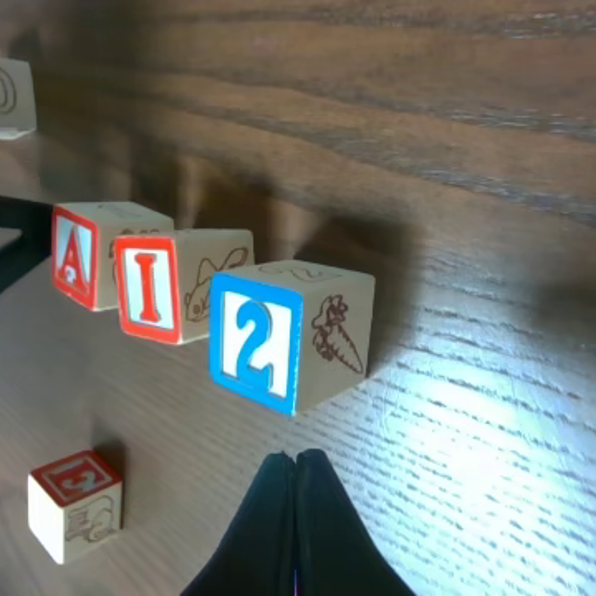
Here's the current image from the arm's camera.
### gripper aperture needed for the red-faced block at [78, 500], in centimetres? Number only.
4.7

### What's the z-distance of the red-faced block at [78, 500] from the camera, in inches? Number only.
8.8

